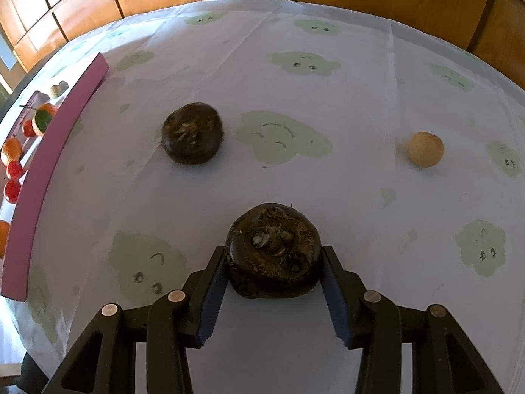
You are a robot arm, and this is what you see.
1. Looking at the dark brown round fruit at <273, 245>, how wide is it?
4.5cm.
2. How far do you reckon the dark brown round fruit at <273, 245> is from the small yellow fruit at <426, 149>?
12.2cm.
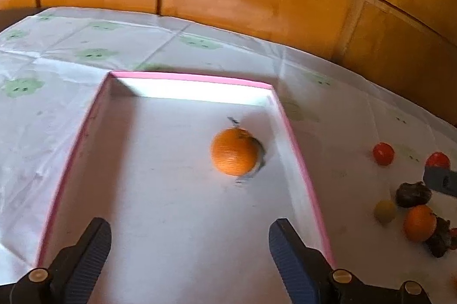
3. Looking at the orange at <233, 147>, how wide is it?
3.8cm.
4. How far do you reckon the red tomato at <383, 153> is from the yellow-green fruit at <386, 210>?
9.0cm.
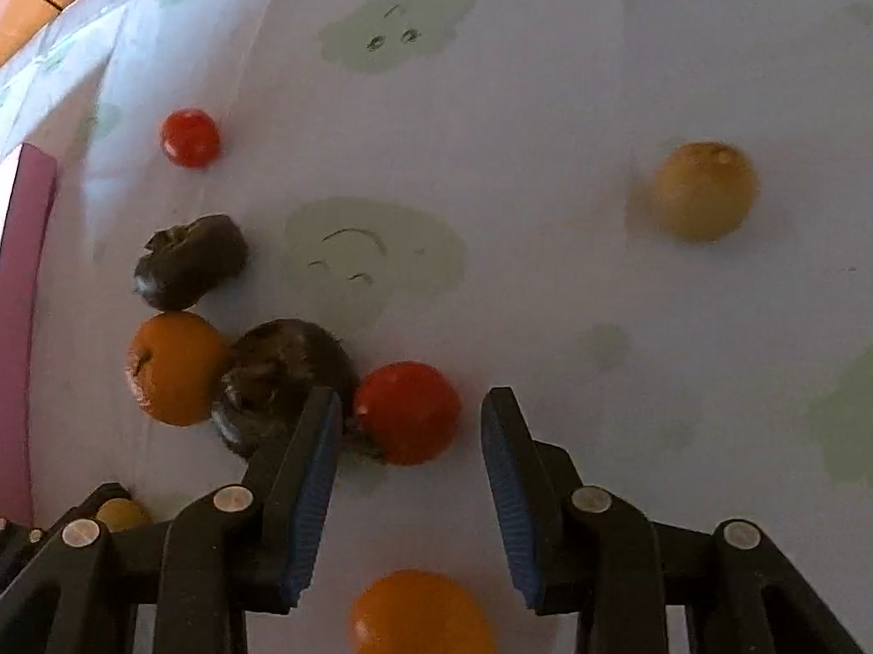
5. Looking at the red tomato at <409, 406>, how wide is it?
2.4cm.
6. How far do you reckon the red tomato at <409, 406> is from the dark wrinkled fruit at <186, 259>?
8.7cm.
